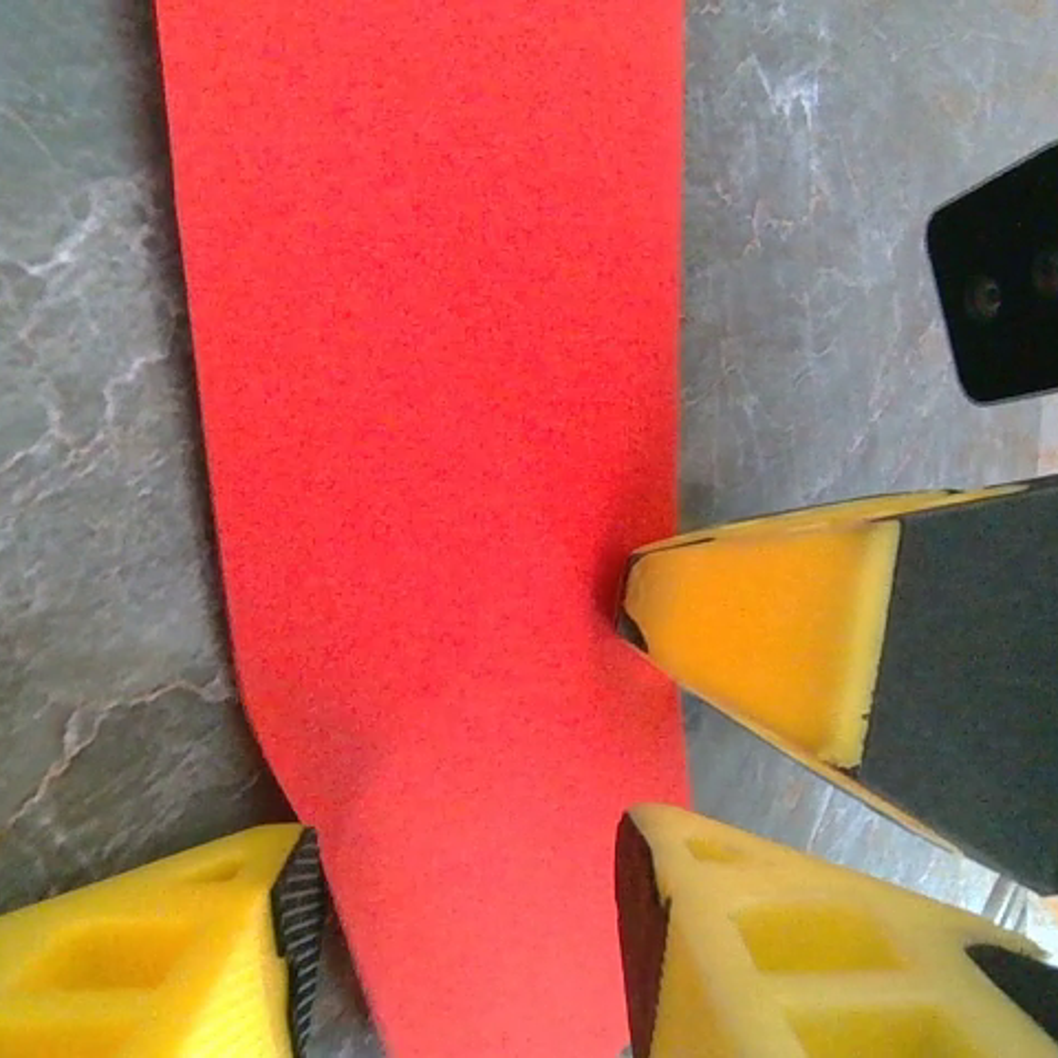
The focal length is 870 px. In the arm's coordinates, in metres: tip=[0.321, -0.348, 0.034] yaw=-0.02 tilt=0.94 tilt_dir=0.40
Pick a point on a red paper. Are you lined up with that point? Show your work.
Red paper: at (426, 192)
Going straight down, the gripper lands at: (355, 807)
Error right in the image: about 0.014 m
Error up in the image: about 0.074 m
Image right, in the arm's axes = (cos(yaw), sin(yaw)) = (cos(-0.02), sin(-0.02)) = (1.000, -0.020)
Image up, in the arm's axes = (-sin(yaw), cos(yaw)) = (0.020, 1.000)
Move = error right * image right + error up * image up = 0.014 * (1.000, -0.020) + 0.074 * (0.020, 1.000) = (0.015, 0.074) m
Goal = tip + move = (0.321, -0.348) + (0.015, 0.074) = (0.336, -0.274) m
Distance to move = sqrt(0.015^2 + 0.074^2) = 0.076 m
Lined up (within 0.02 m)? 0.076 >= 0.02, so no
